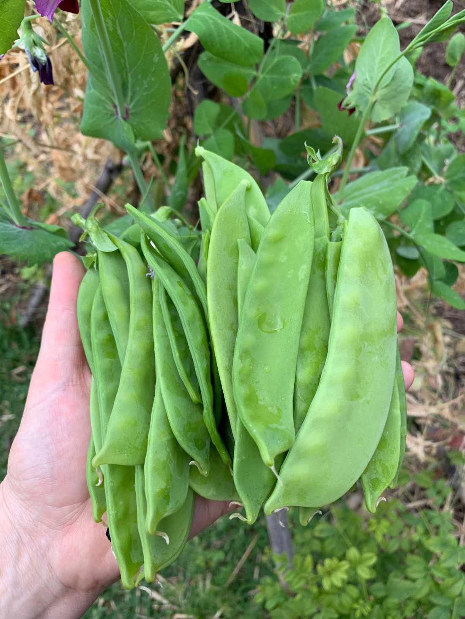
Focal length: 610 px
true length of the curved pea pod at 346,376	12.7 cm
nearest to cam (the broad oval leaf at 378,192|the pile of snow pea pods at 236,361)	the pile of snow pea pods
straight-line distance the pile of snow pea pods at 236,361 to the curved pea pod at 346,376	4.8 cm
